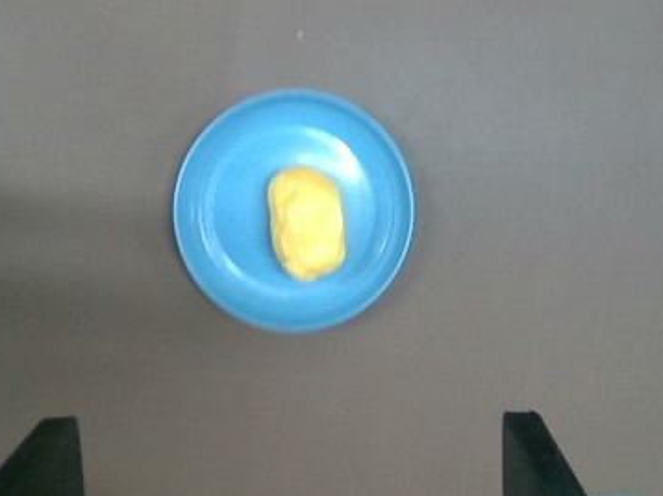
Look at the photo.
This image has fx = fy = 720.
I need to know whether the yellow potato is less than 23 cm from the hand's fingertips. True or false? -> False.
